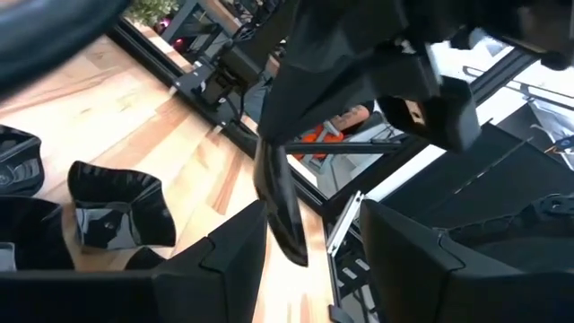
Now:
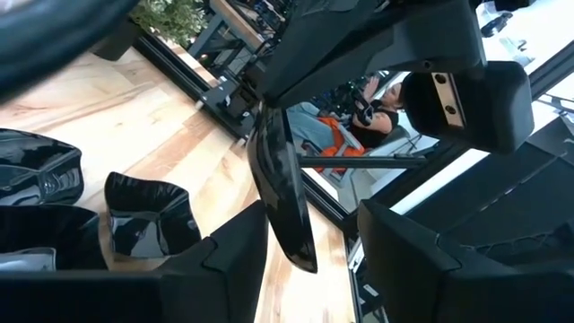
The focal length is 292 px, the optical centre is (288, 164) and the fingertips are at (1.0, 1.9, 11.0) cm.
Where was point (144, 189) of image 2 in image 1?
[114, 179]
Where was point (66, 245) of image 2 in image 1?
[27, 239]
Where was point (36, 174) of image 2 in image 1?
out of view
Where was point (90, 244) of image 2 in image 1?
[53, 237]
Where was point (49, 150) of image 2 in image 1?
[1, 137]
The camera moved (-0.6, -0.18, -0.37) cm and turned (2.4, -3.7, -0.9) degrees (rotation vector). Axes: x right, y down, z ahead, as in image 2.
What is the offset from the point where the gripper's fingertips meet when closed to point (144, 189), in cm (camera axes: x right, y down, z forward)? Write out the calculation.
In image 1: (114, 179)
Lens distortion: small
Without the rotation = (114, 179) rotated by (-2.4, 3.7, 0.9) degrees = (138, 188)
Parallax in x = 138 - 144 = -6 px, too small to triangulate
Depth by eye ≈ 29.2 cm
Right of the camera ≈ -14.6 cm
Down from the camera ≈ 2.6 cm
From the fingertips = (right, down, depth) - fingertips = (-14.6, 2.6, 29.2) - (1.0, 1.9, 11.0) = (-15.6, 0.7, 18.2) cm
Would closing now pinch that exact spot? no
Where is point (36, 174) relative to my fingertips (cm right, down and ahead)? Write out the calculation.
In image 1: out of view, so can't triangulate
Depth by eye ≈ 22.8 cm
Right of the camera ≈ -20.1 cm
Down from the camera ≈ 0.8 cm
From the fingertips = (right, down, depth) - fingertips = (-20.1, 0.8, 22.8) - (1.0, 1.9, 11.0) = (-21.1, -1.1, 11.8) cm
Would closing now pinch that exact spot? no
